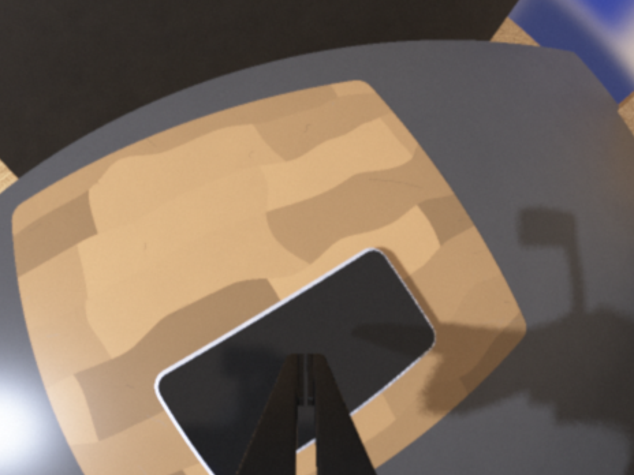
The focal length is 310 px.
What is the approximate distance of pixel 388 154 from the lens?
21.8cm

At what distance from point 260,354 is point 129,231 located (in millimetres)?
104

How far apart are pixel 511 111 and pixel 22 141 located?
739 mm

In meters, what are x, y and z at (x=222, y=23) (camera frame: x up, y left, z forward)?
(0.383, 0.162, 0.435)

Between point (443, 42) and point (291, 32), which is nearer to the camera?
point (443, 42)

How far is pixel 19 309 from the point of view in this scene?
12.1cm

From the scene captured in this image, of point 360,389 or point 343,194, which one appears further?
point 343,194

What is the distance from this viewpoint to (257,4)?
17.21 inches

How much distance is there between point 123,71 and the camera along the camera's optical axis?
39.2 centimetres

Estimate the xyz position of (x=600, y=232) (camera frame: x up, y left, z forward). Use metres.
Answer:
(0.016, -0.360, 0.272)

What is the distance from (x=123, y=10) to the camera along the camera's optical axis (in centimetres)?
29.8

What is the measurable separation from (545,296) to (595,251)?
142mm

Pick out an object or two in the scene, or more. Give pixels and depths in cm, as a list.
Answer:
- phone (316, 318): 15.3 cm

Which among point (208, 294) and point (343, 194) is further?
point (343, 194)

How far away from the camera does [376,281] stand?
0.550ft

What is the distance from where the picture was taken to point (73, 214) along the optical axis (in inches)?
5.95

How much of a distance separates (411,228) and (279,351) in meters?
0.116

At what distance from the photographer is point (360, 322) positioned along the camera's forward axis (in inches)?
6.17
